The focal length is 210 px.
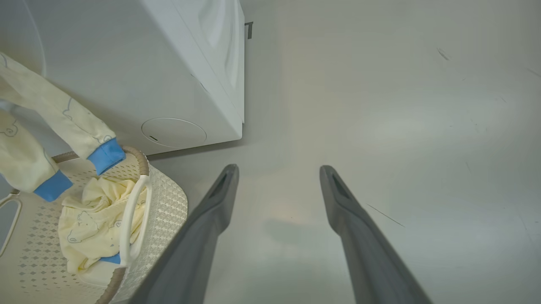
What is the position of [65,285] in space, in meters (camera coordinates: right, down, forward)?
(-0.370, 0.244, 0.357)

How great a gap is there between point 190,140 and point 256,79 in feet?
0.794

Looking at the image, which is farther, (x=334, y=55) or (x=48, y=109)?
(x=334, y=55)

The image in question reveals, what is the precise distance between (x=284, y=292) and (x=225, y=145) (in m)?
0.299

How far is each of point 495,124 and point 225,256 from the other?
542mm

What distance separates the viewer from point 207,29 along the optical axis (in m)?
0.319

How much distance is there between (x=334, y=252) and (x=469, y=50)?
1.750 feet

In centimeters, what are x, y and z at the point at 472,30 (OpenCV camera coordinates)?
(49.0, -29.2, 46.0)

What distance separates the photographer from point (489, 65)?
41.0cm

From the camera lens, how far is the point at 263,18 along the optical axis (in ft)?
2.146

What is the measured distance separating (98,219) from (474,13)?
0.961 meters

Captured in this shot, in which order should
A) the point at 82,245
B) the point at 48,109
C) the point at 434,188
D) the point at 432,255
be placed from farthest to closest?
the point at 82,245 > the point at 434,188 > the point at 432,255 > the point at 48,109

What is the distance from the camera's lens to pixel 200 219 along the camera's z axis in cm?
7.4

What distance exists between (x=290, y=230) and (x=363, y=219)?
0.981 ft

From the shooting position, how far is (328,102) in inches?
17.94

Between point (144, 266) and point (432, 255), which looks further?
point (432, 255)

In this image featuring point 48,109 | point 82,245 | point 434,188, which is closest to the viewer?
point 48,109

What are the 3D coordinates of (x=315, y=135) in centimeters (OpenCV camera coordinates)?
(9.9, -3.5, 42.6)

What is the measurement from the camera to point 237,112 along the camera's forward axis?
407mm

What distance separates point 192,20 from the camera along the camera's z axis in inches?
10.60

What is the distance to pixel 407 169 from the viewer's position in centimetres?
35.6

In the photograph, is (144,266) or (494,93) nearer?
(144,266)

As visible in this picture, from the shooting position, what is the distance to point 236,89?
426 mm
